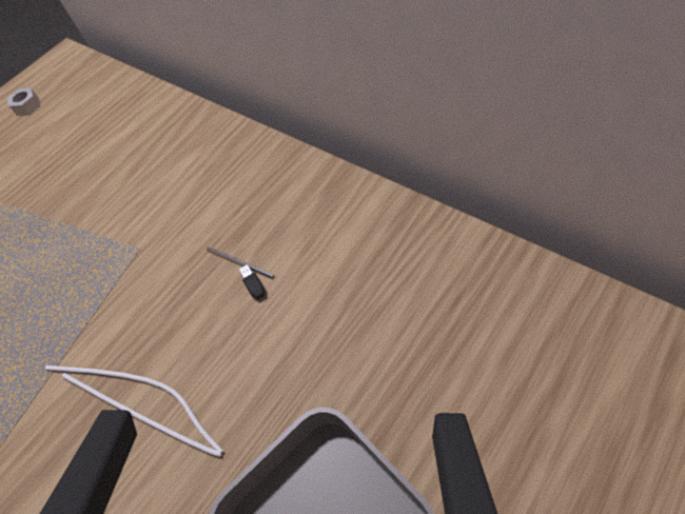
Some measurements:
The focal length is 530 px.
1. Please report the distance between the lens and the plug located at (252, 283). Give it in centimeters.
47.8 cm
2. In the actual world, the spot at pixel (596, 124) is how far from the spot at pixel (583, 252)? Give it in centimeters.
14.8 cm
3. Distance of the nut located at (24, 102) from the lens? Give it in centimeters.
67.3 cm
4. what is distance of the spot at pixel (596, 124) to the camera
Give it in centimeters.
36.7 cm
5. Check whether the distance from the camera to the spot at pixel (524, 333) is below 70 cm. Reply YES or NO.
YES
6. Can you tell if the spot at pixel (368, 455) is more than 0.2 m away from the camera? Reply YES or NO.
YES
